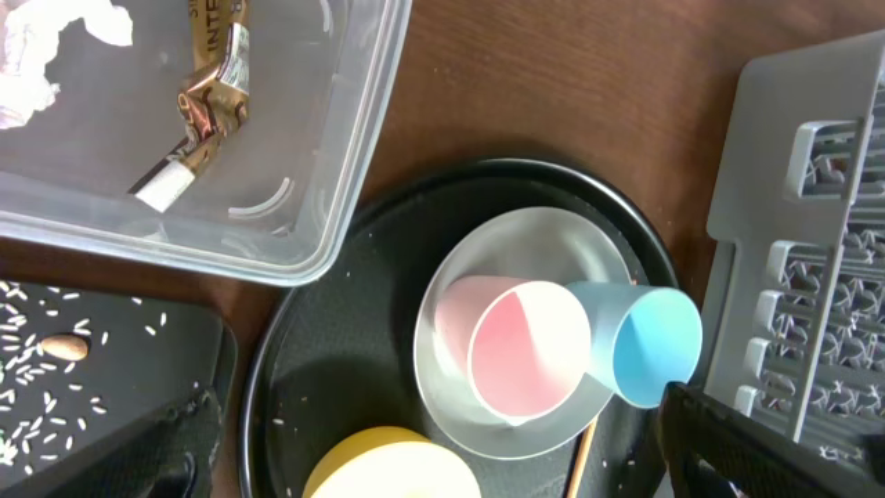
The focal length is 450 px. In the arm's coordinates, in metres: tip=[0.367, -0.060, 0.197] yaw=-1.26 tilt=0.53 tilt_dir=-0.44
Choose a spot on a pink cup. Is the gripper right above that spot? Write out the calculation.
Pink cup: at (530, 339)
Going straight down, the gripper lands at: (322, 278)
Offset right in the picture ≈ 0.105 m
Offset up in the picture ≈ -0.030 m
Picture right, in the arm's axes = (cos(yaw), sin(yaw)) = (cos(-1.26), sin(-1.26)) = (0.306, -0.952)
Picture up, in the arm's axes = (-sin(yaw), cos(yaw)) = (0.952, 0.306)
Move = offset right × picture right + offset up × picture up = 0.105 × (0.306, -0.952) + (-0.030) × (0.952, 0.306) = (0.004, -0.109) m
Goal = tip + move = (0.367, -0.060) + (0.004, -0.109) = (0.371, -0.169) m
Length of the move = √(0.004² + (-0.109)²) = 0.109 m
Lined up (within 0.02 m)? 0.109 ≥ 0.02, so no
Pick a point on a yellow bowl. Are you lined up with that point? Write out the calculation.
Yellow bowl: at (385, 462)
Going straight down, the gripper lands at: (322, 278)
Offset right in the picture ≈ 0.028 m
Offset up in the picture ≈ -0.105 m
Picture right, in the arm's axes = (cos(yaw), sin(yaw)) = (cos(-1.26), sin(-1.26)) = (0.306, -0.952)
Picture up, in the arm's axes = (-sin(yaw), cos(yaw)) = (0.952, 0.306)
Move = offset right × picture right + offset up × picture up = 0.028 × (0.306, -0.952) + (-0.105) × (0.952, 0.306) = (-0.091, -0.059) m
Goal = tip + move = (0.367, -0.060) + (-0.091, -0.059) = (0.276, -0.119) m
Length of the move = √((-0.091)² + (-0.059)²) = 0.108 m
Lined up (within 0.02 m)? 0.108 ≥ 0.02, so no
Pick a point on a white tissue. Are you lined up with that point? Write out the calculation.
White tissue: at (38, 32)
Going straight down, the gripper lands at: (322, 278)
Offset right in the picture ≈ -0.123 m
Offset up in the picture ≈ 0.118 m
Picture right, in the arm's axes = (cos(yaw), sin(yaw)) = (cos(-1.26), sin(-1.26)) = (0.306, -0.952)
Picture up, in the arm's axes = (-sin(yaw), cos(yaw)) = (0.952, 0.306)
Move = offset right × picture right + offset up × picture up = -0.123 × (0.306, -0.952) + 0.118 × (0.952, 0.306) = (0.075, 0.153) m
Goal = tip + move = (0.367, -0.060) + (0.075, 0.153) = (0.442, 0.093) m
Length of the move = √(0.075² + 0.153²) = 0.170 m
Lined up (within 0.02 m)? 0.170 ≥ 0.02, so no
